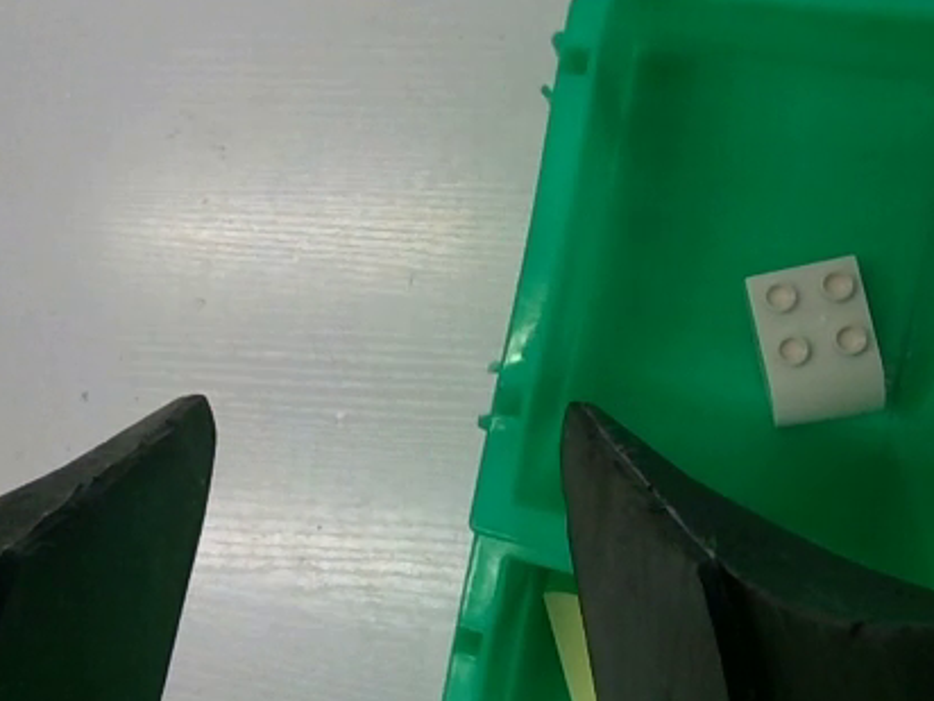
Say someone nudges the pale four-stud brick at pixel (x=812, y=343) straight toward the middle of the picture. Would it slide right or left?
A) left B) right
-> A
Would you need to add to the pale four-stud brick at pixel (x=812, y=343)'s x-coordinate to reach the centre's x?
A) yes B) no
-> B
